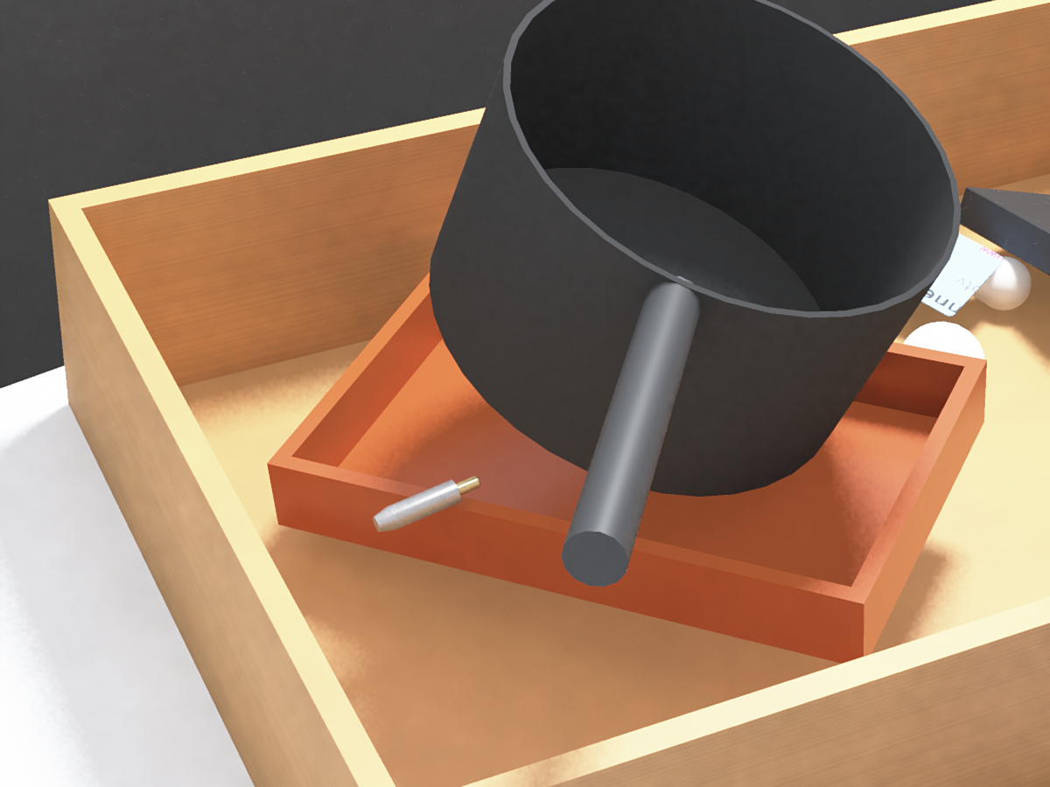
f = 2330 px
### What is the distance between the plug at column 423, row 504 and the point at column 961, row 414, measured point to point in m? Digits only.
0.238

### Give the depth of the plug at column 423, row 504 relative to the camera. Give it in m. Digits only.
0.978

### What's the 3D distance the point at column 95, row 113 to the pot at column 712, row 198 in m? Digits only.
0.442

### Measure the straight-line distance from the point at column 399, row 163 to the point at column 962, row 186. Give it in m. Digits only.
0.356

### Work out whether the pot at column 712, row 198 or the point at column 962, row 186 is the more distant one.
point at column 962, row 186

### Give me the range from the camera to the point at column 920, row 316. Give it in m. Digits only.
1.215

